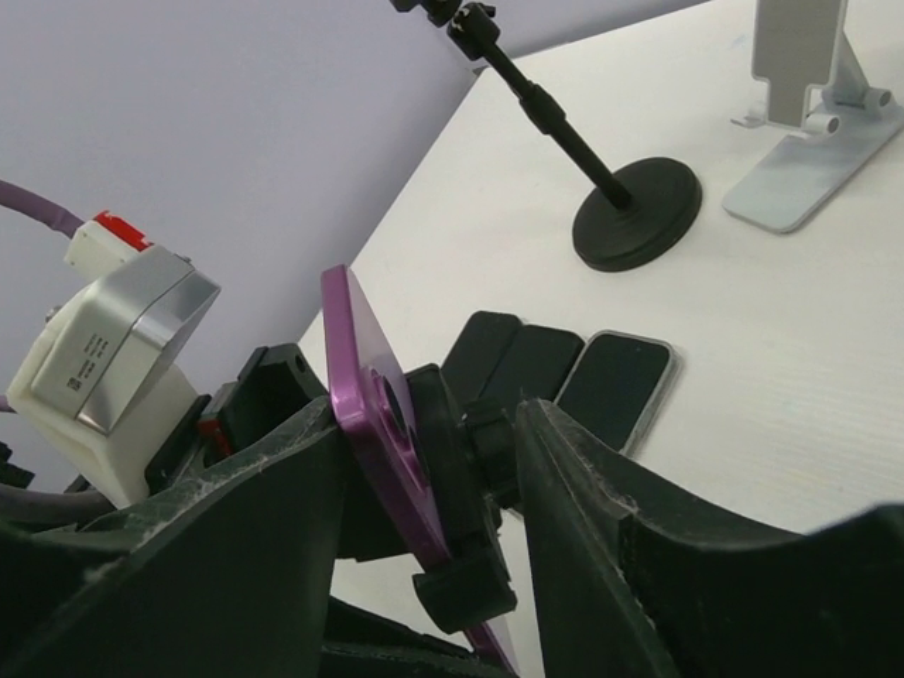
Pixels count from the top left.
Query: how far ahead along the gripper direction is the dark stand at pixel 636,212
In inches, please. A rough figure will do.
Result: 12in
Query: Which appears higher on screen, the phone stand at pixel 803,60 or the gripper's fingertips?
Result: the phone stand at pixel 803,60
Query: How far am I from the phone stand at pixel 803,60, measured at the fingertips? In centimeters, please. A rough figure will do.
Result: 36cm
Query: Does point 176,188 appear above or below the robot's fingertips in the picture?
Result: above
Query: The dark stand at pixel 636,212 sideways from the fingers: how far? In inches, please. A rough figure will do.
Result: right 6in
